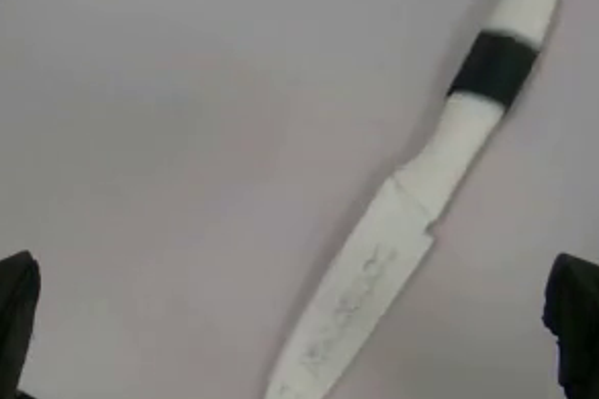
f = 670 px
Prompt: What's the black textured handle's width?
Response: around 21 mm

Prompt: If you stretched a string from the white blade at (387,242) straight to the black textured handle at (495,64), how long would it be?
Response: around 72 mm

